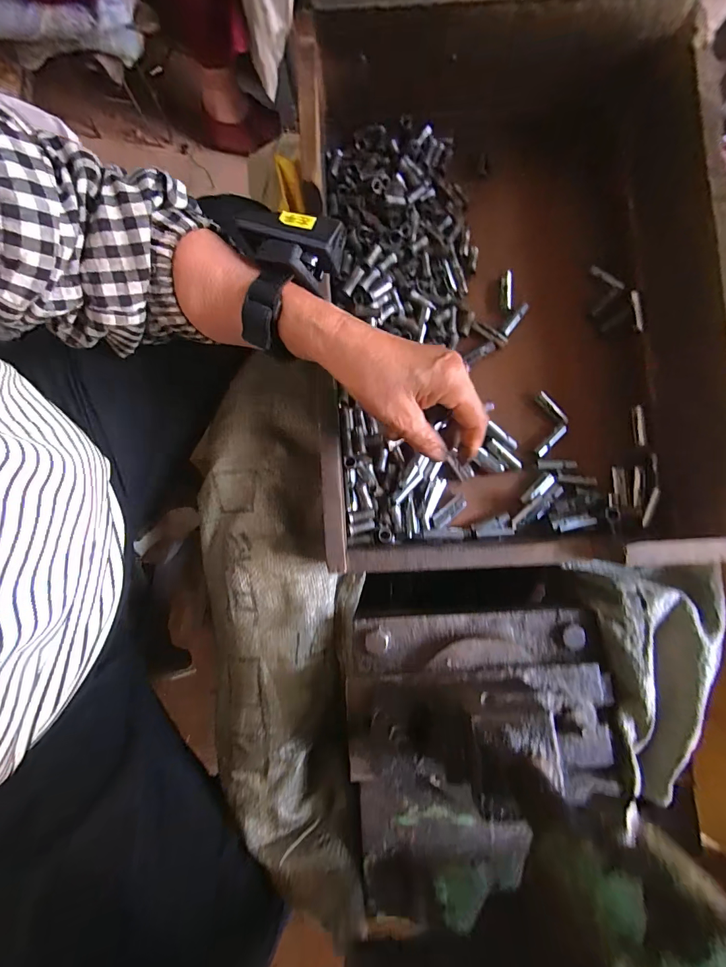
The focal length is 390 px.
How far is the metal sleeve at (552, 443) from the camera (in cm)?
37.3
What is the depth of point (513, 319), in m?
0.38
